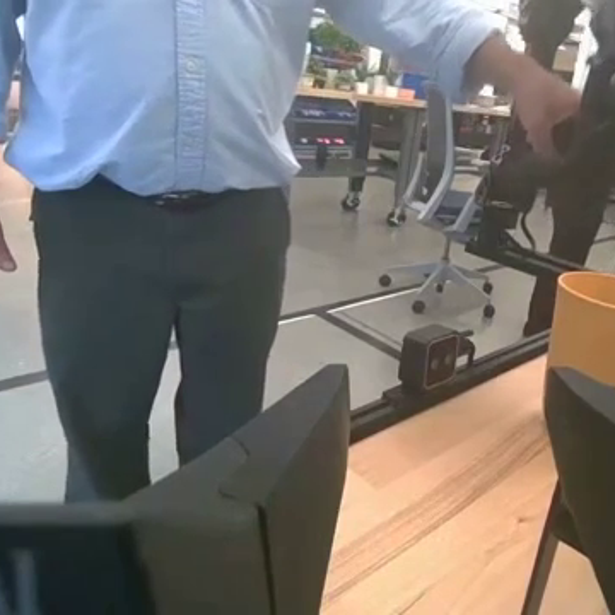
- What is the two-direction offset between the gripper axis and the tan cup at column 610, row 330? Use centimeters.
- 14.3 cm right and 9.6 cm down
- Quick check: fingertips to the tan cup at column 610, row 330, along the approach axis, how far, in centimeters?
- around 26.2 cm
